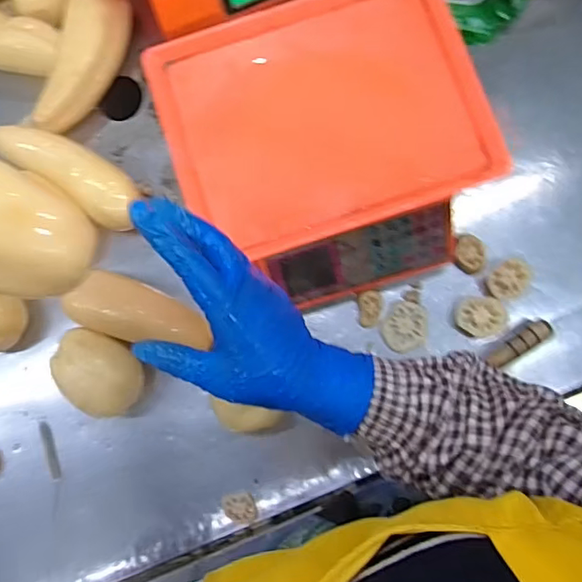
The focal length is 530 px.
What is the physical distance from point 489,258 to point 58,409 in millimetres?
524

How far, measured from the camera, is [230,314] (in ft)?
1.074

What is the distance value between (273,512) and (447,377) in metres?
0.299

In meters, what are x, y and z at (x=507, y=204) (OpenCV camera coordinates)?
(0.253, -0.101, 0.615)

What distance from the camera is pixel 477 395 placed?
0.370 meters

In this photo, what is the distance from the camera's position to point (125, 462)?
0.590 metres

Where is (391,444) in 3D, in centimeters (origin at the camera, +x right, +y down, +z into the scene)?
(6.8, 10.4, 35.6)

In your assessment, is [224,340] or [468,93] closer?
[224,340]

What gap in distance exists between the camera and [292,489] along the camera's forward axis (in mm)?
566

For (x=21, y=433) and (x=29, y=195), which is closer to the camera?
(x=29, y=195)

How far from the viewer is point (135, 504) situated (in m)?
0.584

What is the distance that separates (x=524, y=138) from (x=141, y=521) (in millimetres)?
627

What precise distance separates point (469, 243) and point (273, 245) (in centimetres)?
23.3

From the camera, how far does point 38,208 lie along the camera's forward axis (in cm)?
30.4

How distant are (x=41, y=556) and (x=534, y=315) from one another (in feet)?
1.969

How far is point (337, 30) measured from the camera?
52.4 centimetres

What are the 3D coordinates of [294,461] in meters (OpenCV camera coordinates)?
(0.004, 0.188, 0.578)

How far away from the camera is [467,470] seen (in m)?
0.344

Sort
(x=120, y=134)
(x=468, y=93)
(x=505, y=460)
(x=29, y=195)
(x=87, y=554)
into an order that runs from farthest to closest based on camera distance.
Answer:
1. (x=120, y=134)
2. (x=87, y=554)
3. (x=468, y=93)
4. (x=505, y=460)
5. (x=29, y=195)

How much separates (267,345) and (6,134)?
1.523 feet

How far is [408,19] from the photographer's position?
520 millimetres

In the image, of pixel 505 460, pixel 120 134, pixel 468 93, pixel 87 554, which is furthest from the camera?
pixel 120 134

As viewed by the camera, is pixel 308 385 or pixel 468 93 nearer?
pixel 308 385
